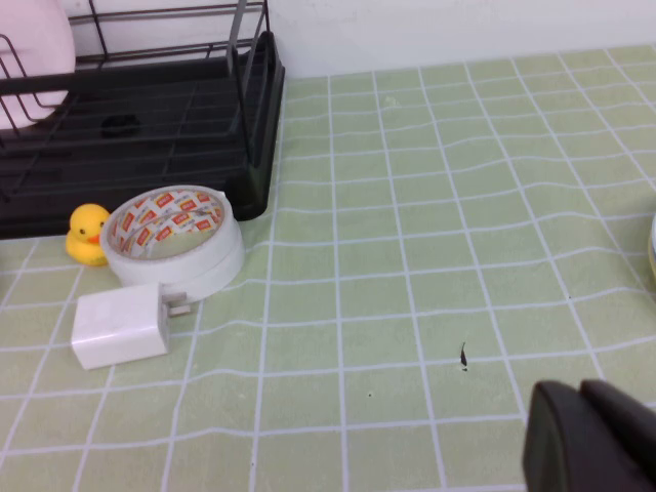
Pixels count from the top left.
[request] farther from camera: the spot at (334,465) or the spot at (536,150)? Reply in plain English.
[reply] Of the spot at (334,465) and the spot at (536,150), the one with the larger depth is the spot at (536,150).
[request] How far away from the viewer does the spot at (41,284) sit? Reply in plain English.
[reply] The spot at (41,284) has a depth from the camera of 17.3 inches.
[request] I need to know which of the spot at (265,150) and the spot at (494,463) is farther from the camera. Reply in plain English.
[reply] Of the spot at (265,150) and the spot at (494,463), the one farther from the camera is the spot at (265,150).
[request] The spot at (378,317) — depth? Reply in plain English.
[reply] Along the camera's viewing axis, the spot at (378,317) is 15.8 inches out.
